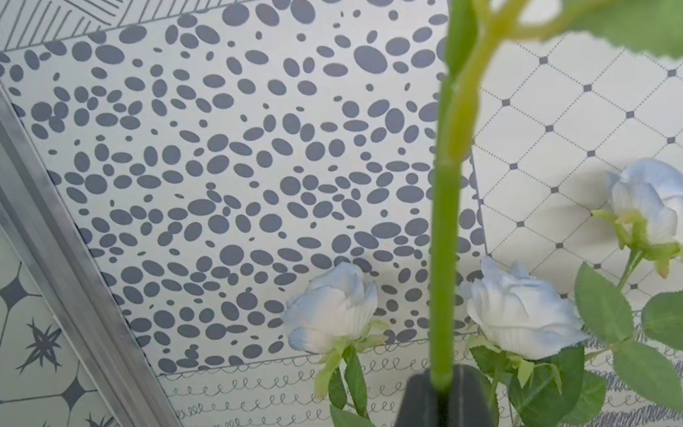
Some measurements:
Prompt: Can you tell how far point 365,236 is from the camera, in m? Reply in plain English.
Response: Estimated at 0.428m.

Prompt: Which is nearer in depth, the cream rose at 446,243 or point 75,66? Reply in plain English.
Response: The cream rose at 446,243.

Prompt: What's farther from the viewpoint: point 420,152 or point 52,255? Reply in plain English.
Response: Point 52,255 is deeper.

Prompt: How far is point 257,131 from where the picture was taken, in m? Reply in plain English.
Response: Looks like 0.401m.

